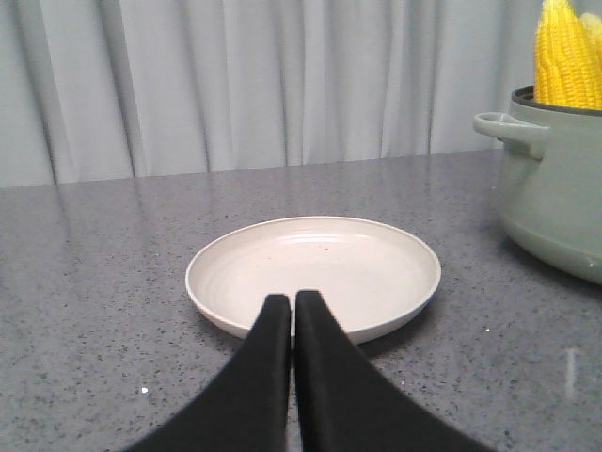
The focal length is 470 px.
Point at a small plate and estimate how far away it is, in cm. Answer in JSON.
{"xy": [374, 273], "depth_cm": 39.1}
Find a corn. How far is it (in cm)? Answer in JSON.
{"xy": [567, 68], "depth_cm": 37.9}
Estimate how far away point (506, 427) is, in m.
0.243
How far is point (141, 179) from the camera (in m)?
0.748
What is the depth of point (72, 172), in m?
0.757
